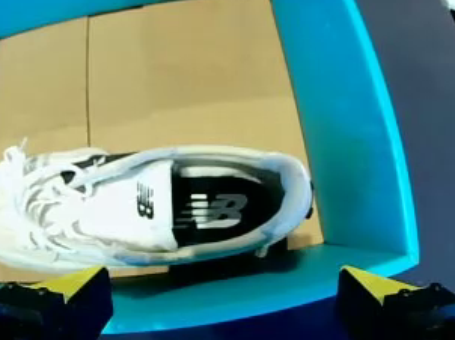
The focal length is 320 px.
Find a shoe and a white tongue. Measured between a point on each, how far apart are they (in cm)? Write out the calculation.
Shoe: at (167, 206), depth ≈ 17.6 cm
White tongue: at (128, 211), depth ≈ 18.1 cm
Difference in the image plane ≈ 2.5 cm
Depth difference = 18.1 − 17.6 = 0.5 cm
Distance = √(difference in the image plane² + depth difference²) = √(2.5² + 0.5²) = 2.5 cm
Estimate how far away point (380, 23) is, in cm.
35.6
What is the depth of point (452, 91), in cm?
34.7
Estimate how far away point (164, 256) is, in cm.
17.6
